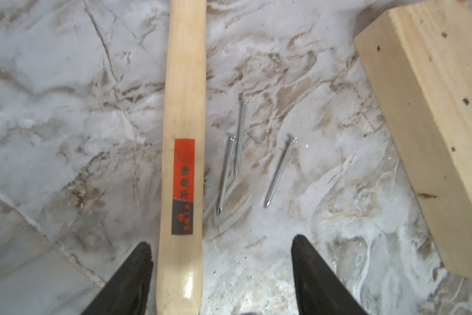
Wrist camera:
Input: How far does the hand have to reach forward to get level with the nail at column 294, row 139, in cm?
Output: Roughly 9.4cm
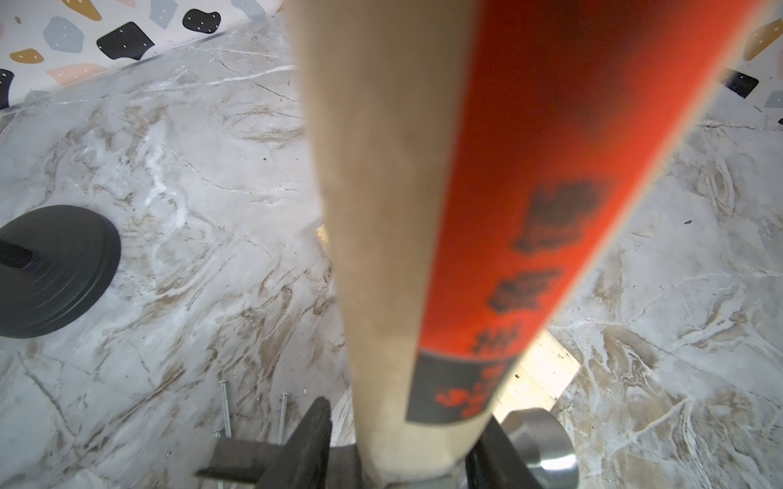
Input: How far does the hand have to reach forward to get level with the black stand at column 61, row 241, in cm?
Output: Roughly 15.8cm
